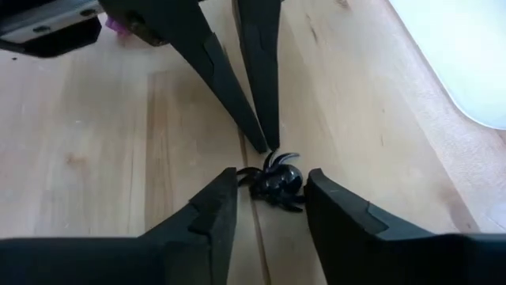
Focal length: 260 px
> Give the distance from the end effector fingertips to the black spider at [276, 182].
0.008 m
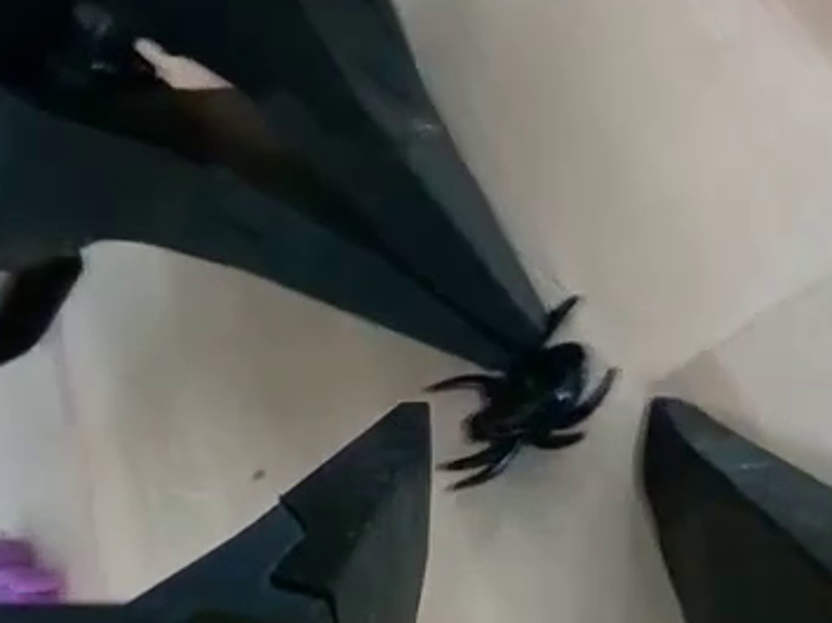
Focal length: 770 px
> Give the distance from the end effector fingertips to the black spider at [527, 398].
0.011 m
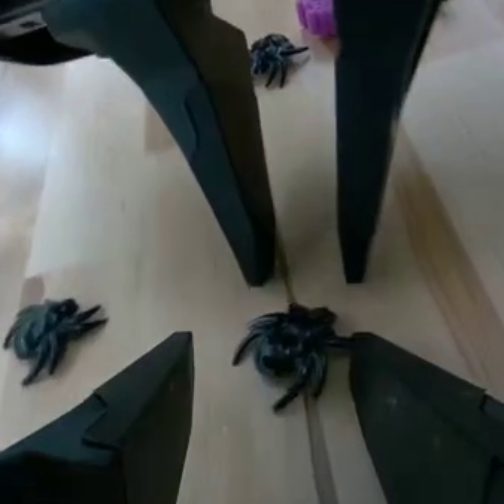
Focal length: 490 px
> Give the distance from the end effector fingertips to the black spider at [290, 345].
0.007 m
